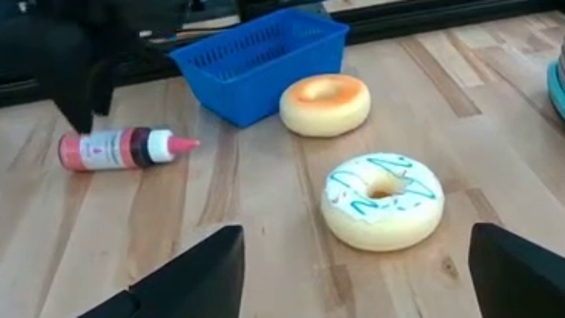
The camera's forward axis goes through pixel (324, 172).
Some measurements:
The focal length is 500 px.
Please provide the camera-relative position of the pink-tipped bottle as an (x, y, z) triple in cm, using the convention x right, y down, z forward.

(-15.9, -1.6, 42.2)

